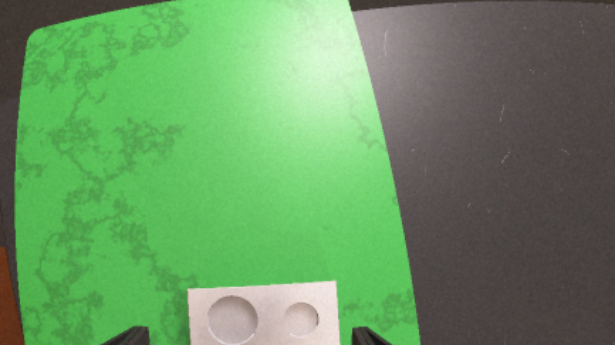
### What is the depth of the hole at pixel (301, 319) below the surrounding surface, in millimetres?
approx. 6 millimetres

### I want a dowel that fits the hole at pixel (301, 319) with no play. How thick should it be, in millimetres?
approx. 22 millimetres

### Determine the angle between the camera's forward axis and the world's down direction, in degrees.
approx. 18 deg

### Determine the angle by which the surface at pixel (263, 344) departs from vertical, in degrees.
approx. 90 deg

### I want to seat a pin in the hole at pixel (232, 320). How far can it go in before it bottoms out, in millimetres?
approx. 6 millimetres

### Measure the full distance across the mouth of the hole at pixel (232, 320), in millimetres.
approx. 31 millimetres

